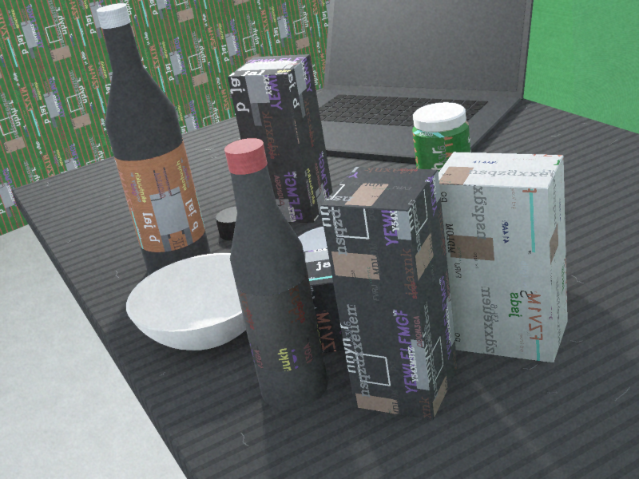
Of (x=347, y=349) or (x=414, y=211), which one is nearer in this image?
(x=414, y=211)

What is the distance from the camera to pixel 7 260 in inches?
127.61

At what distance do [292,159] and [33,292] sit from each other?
2.22 metres

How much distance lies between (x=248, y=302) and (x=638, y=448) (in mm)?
315

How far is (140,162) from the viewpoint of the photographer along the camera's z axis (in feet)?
2.93

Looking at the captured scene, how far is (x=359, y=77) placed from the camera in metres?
1.42

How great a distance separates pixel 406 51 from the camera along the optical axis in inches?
53.82

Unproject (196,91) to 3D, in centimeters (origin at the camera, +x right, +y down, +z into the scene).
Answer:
(-54.8, -66.2, 381.1)

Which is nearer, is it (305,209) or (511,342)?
(511,342)

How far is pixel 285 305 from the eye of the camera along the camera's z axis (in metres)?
0.68

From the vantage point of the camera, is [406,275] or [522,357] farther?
[522,357]

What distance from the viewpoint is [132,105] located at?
2.862 ft

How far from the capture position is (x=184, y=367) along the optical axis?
0.81 metres

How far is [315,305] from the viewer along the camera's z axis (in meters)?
0.77

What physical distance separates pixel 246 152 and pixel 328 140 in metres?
0.61

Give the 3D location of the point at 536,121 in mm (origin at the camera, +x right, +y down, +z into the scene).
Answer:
(308, -167, 1212)

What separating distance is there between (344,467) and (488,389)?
142 millimetres
